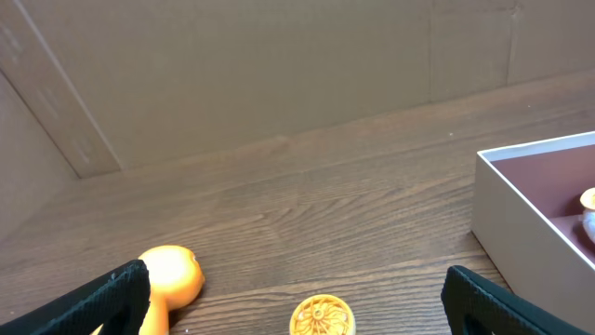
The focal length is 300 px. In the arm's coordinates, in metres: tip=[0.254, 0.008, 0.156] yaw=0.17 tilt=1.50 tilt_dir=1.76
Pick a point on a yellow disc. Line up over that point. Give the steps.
Yellow disc: at (323, 314)
Spot straight below the gripper: below the picture
Error right in the picture ≈ -0.011 m
Error up in the picture ≈ 0.082 m
Picture right, in the arm's axes = (cos(yaw), sin(yaw)) = (cos(0.17), sin(0.17)) = (0.986, 0.169)
Picture up, in the arm's axes = (-sin(yaw), cos(yaw)) = (-0.169, 0.986)
Move = error right · picture right + error up · picture up = -0.011 · (0.986, 0.169) + 0.082 · (-0.169, 0.986) = (-0.025, 0.079) m
Goal = tip + move = (0.254, 0.008) + (-0.025, 0.079) = (0.229, 0.087) m
Distance to move = √((-0.025)² + 0.079²) = 0.083 m
Lined up before the move (within 0.02 m)? 0.083 ≥ 0.02, so no
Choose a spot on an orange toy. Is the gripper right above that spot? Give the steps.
Orange toy: at (177, 278)
Spot straight below the gripper: below the picture
Error right in the picture ≈ -0.145 m
Error up in the picture ≈ 0.125 m
Picture right, in the arm's axes = (cos(yaw), sin(yaw)) = (cos(0.17), sin(0.17)) = (0.986, 0.169)
Picture up, in the arm's axes = (-sin(yaw), cos(yaw)) = (-0.169, 0.986)
Move = error right · picture right + error up · picture up = -0.145 · (0.986, 0.169) + 0.125 · (-0.169, 0.986) = (-0.164, 0.099) m
Goal = tip + move = (0.254, 0.008) + (-0.164, 0.099) = (0.090, 0.107) m
Distance to move = √((-0.164)² + 0.099²) = 0.192 m
Lined up (within 0.02 m)? 0.192 ≥ 0.02, so no
